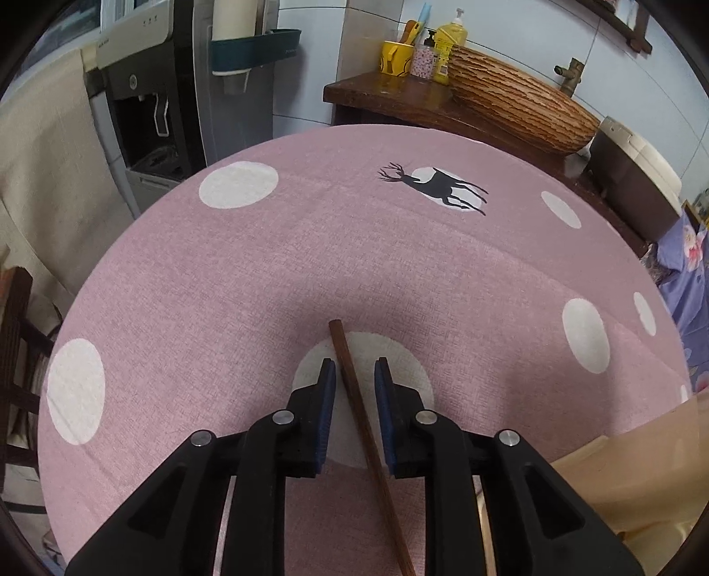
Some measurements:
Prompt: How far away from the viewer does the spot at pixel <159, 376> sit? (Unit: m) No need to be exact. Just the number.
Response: 0.11

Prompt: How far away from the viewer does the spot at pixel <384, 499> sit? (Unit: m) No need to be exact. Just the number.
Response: 0.10

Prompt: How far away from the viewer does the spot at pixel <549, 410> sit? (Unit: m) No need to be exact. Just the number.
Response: 0.13

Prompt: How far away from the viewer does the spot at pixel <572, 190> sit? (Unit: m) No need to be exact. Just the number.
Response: 0.35

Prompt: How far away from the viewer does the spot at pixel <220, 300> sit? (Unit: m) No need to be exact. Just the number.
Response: 0.14

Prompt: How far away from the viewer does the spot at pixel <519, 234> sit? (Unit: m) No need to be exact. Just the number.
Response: 0.21

